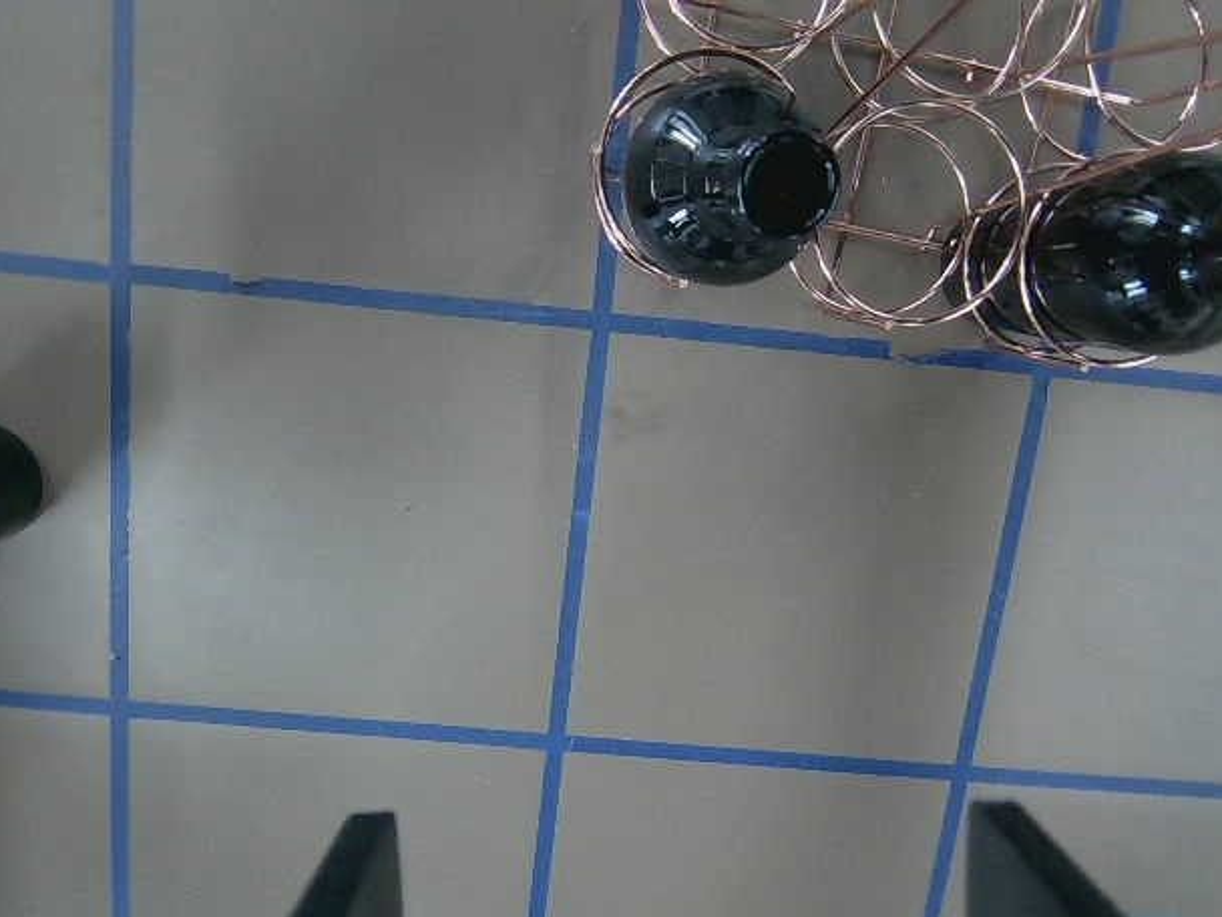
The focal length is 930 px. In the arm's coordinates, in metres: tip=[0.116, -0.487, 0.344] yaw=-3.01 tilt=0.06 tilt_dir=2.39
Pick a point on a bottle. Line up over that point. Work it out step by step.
Bottle: pixel (730, 181)
Where the gripper would land: (607, 491)
Error right in the image ≈ 0.026 m
Error up in the image ≈ 0.121 m
Image right, in the arm's axes = (cos(yaw), sin(yaw)) = (cos(-3.01), sin(-3.01)) = (-0.991, -0.131)
Image up, in the arm's axes = (-sin(yaw), cos(yaw)) = (0.131, -0.991)
Move = error right × image right + error up × image up = 0.026 × (-0.991, -0.131) + 0.121 × (0.131, -0.991) = (-0.010, -0.123) m
Goal = tip + move = (0.116, -0.487) + (-0.010, -0.123) = (0.106, -0.610) m
Distance to move = √((-0.010)² + (-0.123)²) = 0.123 m
Already lined up (within 0.02 m)? 0.123 ≥ 0.02, so no
